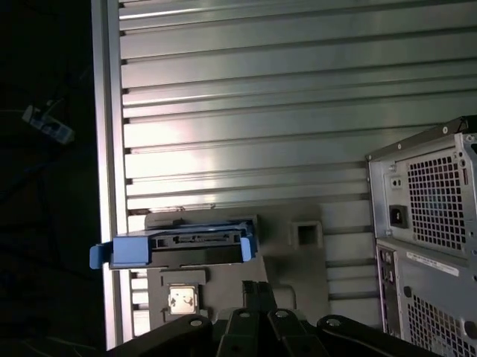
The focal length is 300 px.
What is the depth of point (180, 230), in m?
0.259
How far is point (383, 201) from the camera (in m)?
0.346
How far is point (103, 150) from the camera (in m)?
0.381
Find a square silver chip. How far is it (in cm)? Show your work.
Location: (182, 297)
Edge pixels: (168, 300), (197, 300)
Size in the image = 197 - 168 = 29 px
True size: about 3.4 cm
Distance = focal length * true size / size in the image = 300 * 3.4 / 29 = 35.2 cm
